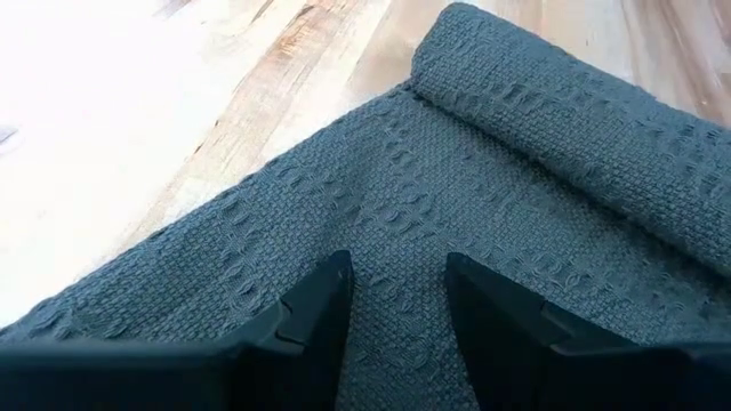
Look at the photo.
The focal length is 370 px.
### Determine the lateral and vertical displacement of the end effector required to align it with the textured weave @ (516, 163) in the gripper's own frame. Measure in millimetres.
Shift 48 millimetres to the right and 22 millimetres up.

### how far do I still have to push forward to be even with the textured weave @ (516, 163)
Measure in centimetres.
Approximately 4.7 centimetres.

